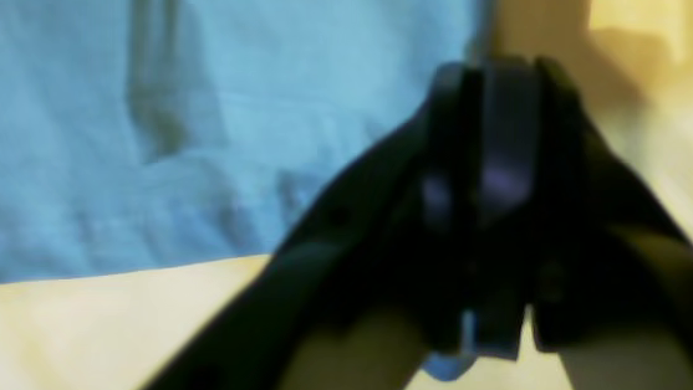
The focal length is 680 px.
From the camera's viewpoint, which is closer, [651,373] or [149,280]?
[651,373]

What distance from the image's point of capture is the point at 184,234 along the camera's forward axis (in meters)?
0.213

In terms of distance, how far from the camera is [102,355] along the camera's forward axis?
23.9 centimetres

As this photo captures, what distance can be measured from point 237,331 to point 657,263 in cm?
4.5

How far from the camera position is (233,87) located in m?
0.193

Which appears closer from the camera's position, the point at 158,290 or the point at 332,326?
the point at 332,326

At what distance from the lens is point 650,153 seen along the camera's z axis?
6.58 inches

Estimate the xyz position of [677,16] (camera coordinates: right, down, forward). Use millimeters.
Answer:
(82, -44, 154)

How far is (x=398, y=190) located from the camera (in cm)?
9.2

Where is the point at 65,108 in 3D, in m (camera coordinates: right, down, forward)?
(-0.078, -0.026, 0.214)

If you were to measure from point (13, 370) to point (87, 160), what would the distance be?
8.2cm

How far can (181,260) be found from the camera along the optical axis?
0.712 feet

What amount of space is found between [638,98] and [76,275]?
176mm

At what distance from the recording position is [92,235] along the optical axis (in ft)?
0.734

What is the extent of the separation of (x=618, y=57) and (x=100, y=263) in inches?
6.49

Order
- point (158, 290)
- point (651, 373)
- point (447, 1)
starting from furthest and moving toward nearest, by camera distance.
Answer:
point (158, 290)
point (447, 1)
point (651, 373)

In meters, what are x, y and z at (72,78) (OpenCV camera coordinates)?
(-0.075, -0.034, 0.210)

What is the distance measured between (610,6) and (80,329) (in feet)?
0.621

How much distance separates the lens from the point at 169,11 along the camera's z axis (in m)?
0.193

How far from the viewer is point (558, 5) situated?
0.162 m

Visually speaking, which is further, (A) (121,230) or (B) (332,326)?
(A) (121,230)

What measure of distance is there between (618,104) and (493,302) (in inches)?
3.57

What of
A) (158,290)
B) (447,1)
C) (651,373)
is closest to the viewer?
(651,373)
